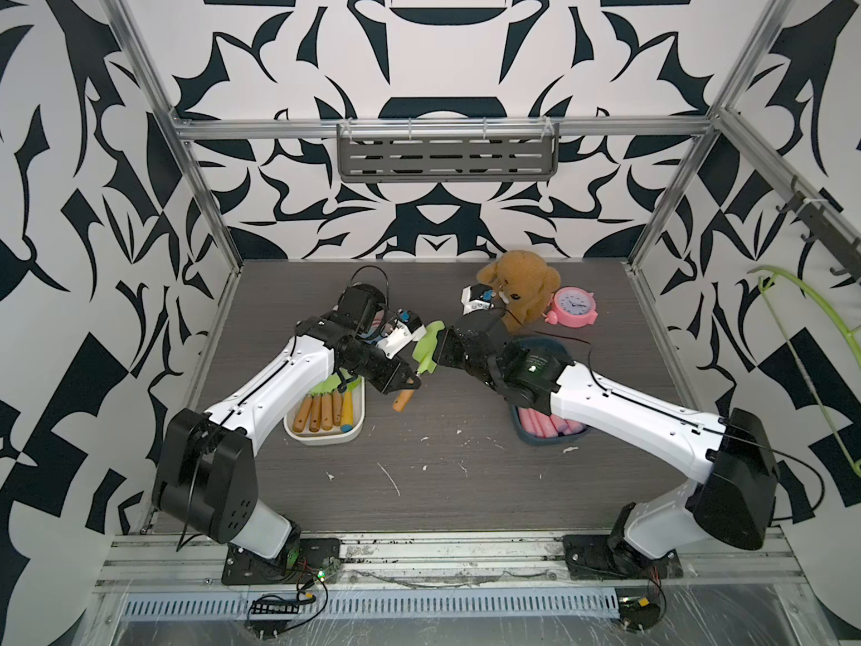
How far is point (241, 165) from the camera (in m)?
1.04
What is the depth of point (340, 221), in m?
1.16
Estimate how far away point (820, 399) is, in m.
0.69
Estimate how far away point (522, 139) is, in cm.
99.1
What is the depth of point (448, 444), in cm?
89.4
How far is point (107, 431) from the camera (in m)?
0.49
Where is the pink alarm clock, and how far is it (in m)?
(570, 306), 1.101 m
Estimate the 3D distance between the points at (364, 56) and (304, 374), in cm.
65.8
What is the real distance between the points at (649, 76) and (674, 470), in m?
0.80
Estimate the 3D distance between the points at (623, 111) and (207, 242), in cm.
107.1
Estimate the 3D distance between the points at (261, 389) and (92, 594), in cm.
59.1
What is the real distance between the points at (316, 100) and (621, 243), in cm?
90.4
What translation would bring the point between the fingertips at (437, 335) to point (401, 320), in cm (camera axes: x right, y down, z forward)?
-6.6, -2.9, -3.7
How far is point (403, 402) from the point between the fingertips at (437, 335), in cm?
14.6
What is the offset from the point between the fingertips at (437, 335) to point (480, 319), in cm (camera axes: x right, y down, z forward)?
5.2, -3.7, -21.0
